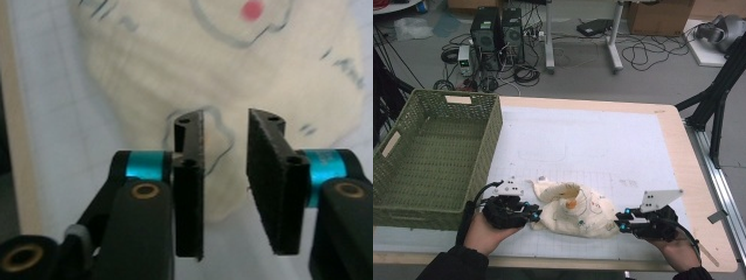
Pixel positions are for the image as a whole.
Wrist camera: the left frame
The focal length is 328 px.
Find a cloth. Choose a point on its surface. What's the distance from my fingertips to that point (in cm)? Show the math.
Where the fingertips would meet: at (217, 145), depth ≈ 11.2 cm
Cloth: at (190, 43), depth ≈ 13.7 cm
Forward = object depth - fingertip depth = 13.7 - 11.2 = 2.5 cm
Right of the fingertips ≈ -1.0 cm
Down from the fingertips ≈ -4.1 cm
Straight-line distance = √(forward² + right² + down²) = √(2.5² + (-1.0)² + (-4.1)²) = 4.9 cm
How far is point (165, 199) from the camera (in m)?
0.065
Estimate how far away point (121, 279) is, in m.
0.047
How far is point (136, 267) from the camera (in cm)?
4.9
